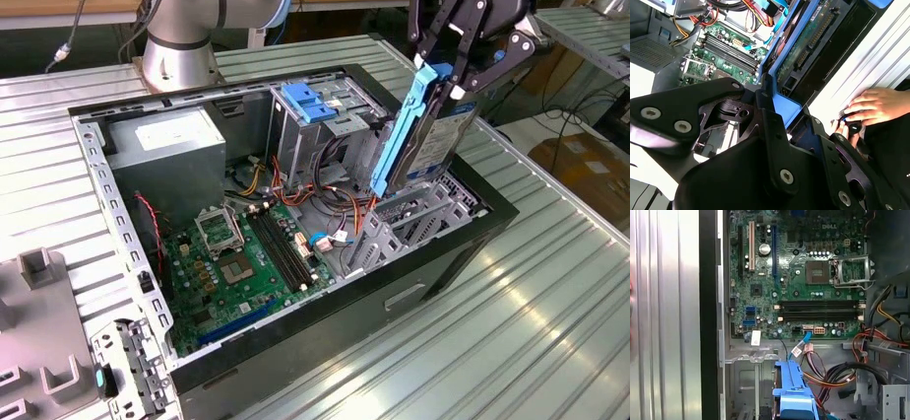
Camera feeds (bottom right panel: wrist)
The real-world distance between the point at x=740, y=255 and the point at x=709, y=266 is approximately 6.4 inches.
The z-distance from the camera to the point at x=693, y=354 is 18.0 inches.
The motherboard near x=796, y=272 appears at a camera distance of 17.1 inches.
